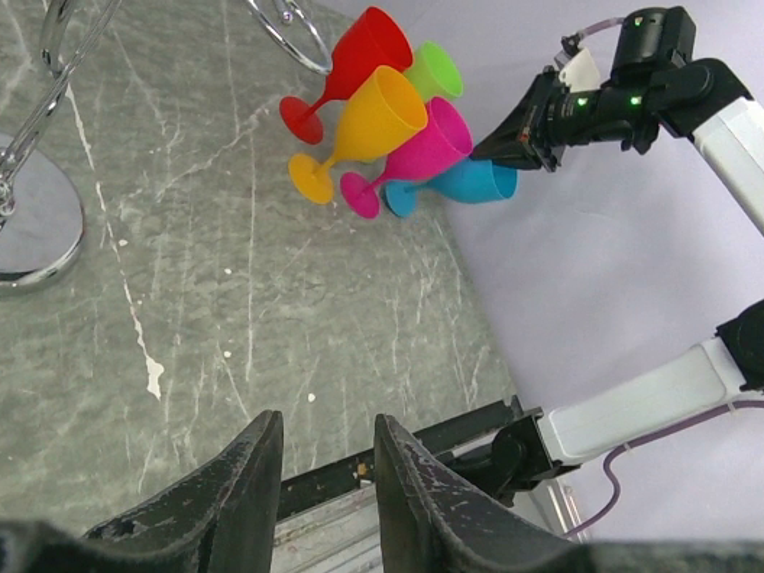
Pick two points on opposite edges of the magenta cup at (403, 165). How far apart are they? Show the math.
Actual span: about 18.2 cm
Endpoints: (353, 210), (460, 117)
Apparent span = sqrt((460 - 353)^2 + (210 - 117)^2) = 142 px
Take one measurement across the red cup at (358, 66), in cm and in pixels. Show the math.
Actual span: about 18.5 cm
Endpoints: (292, 133), (399, 27)
Apparent span = sqrt((399 - 292)^2 + (133 - 27)^2) = 151 px
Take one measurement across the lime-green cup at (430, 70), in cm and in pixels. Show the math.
Actual span: about 7.4 cm
Endpoints: (416, 51), (451, 99)
Apparent span = sqrt((451 - 416)^2 + (99 - 51)^2) = 59 px
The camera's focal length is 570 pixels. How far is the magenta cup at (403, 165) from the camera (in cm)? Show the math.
Depth = focal length * actual span / apparent span = 570 * 18.2 / 142 = 73.1 cm
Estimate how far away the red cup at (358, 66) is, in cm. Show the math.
Depth = focal length * actual span / apparent span = 570 * 18.5 / 151 = 69.8 cm
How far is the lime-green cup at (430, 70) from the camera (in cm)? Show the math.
Depth = focal length * actual span / apparent span = 570 * 7.4 / 59 = 71.5 cm
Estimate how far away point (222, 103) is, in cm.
67.9
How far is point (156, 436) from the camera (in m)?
0.478
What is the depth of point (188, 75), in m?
0.658
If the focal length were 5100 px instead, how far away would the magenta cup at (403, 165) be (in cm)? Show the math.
Depth = focal length * actual span / apparent span = 5100 * 18.2 / 142 = 653.7 cm
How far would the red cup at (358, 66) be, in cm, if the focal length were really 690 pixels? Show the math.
Depth = focal length * actual span / apparent span = 690 * 18.5 / 151 = 84.5 cm
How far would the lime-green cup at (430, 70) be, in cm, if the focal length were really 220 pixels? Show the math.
Depth = focal length * actual span / apparent span = 220 * 7.4 / 59 = 27.6 cm
